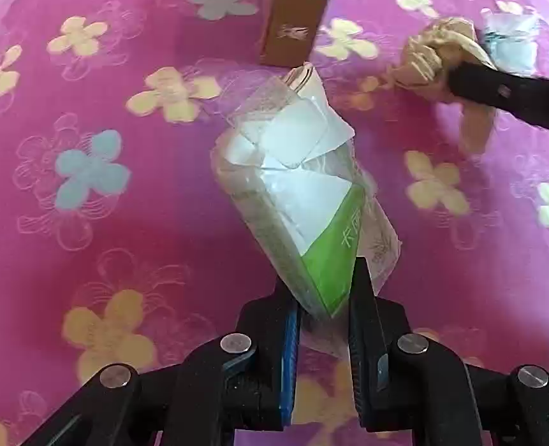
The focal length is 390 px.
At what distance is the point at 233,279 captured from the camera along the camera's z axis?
0.490 ft

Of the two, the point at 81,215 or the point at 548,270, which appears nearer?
the point at 81,215

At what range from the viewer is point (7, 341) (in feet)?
0.406

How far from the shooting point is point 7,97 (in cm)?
16.6

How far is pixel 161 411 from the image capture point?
70 millimetres

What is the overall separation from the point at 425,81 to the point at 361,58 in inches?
2.02

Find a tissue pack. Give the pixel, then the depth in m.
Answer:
(305, 194), 0.086 m

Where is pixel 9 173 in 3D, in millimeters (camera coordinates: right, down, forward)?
(-123, -18, 150)

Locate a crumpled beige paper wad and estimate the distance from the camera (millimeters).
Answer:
(439, 60), 168 millimeters

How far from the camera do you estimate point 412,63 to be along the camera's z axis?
17.3 centimetres

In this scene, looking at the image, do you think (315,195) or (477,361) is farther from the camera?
(477,361)

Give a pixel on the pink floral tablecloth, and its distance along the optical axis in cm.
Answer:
[8, 155], 15.4 cm

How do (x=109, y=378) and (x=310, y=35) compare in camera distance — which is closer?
(x=109, y=378)

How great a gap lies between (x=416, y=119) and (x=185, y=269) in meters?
0.142

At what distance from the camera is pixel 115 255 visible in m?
0.146

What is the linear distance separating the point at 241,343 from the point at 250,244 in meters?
0.078

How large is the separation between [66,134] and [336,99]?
136 millimetres

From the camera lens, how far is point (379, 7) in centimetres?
23.9

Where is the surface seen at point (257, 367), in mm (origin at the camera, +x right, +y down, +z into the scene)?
(-4, 30, 78)

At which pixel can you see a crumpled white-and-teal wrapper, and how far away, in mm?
[512,44], 213 mm

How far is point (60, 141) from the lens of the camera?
161 millimetres
